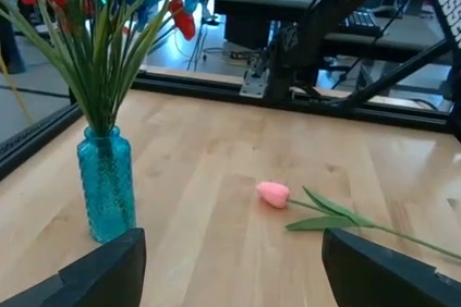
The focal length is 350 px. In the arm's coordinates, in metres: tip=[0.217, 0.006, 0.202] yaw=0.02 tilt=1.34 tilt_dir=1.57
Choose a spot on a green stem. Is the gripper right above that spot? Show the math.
Green stem: at (433, 246)
Where the gripper would land: below the picture
Offset right in the picture ≈ 0.290 m
Offset up in the picture ≈ 0.242 m
Picture right, in the arm's axes = (cos(yaw), sin(yaw)) = (cos(0.02), sin(0.02)) = (1.000, 0.020)
Picture up, in the arm's axes = (-sin(yaw), cos(yaw)) = (-0.020, 1.000)
Move = offset right × picture right + offset up × picture up = 0.290 × (1.000, 0.020) + 0.242 × (-0.020, 1.000) = (0.285, 0.248) m
New position = tip + move = (0.217, 0.006) + (0.285, 0.248) = (0.502, 0.254) m
Distance to move = √(0.285² + 0.248²) = 0.378 m
Lined up (within 0.02 m)? 0.378 ≥ 0.02, so no
